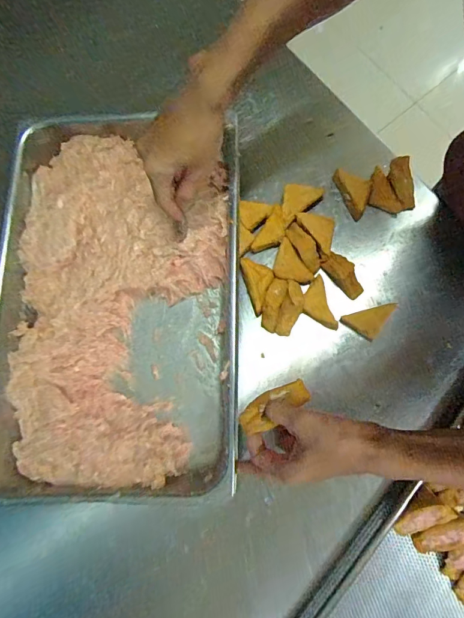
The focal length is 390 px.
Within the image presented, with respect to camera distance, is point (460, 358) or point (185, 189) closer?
point (185, 189)

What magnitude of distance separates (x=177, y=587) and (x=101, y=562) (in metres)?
0.250

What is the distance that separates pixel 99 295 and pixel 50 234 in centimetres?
11.2

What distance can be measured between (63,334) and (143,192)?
0.759ft

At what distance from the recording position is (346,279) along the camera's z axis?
1.790 ft

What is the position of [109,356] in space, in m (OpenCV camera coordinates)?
(-0.171, 0.068, 0.595)

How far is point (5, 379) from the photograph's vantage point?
1.904ft

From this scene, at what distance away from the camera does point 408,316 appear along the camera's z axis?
1.862ft

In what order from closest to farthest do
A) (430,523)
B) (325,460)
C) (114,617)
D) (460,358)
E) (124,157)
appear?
(325,460), (430,523), (460,358), (124,157), (114,617)

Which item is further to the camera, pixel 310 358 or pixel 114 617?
pixel 114 617

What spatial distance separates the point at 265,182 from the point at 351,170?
14.6 centimetres

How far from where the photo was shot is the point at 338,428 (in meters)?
0.376

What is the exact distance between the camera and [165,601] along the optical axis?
125.5 centimetres

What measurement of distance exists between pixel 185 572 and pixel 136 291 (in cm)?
111.5

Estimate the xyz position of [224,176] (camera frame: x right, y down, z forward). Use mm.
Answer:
(-9, -193, 567)

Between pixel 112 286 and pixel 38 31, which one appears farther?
pixel 38 31

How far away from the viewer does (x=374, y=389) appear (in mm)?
550

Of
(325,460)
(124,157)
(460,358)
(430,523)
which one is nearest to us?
(325,460)

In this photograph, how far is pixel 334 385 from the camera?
55.9 centimetres

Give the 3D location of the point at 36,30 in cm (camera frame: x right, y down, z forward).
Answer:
(-30.6, -44.5, 65.7)

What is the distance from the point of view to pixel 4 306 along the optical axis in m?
0.595

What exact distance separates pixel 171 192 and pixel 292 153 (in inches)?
10.03

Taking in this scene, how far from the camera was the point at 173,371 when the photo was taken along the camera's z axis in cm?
58.0
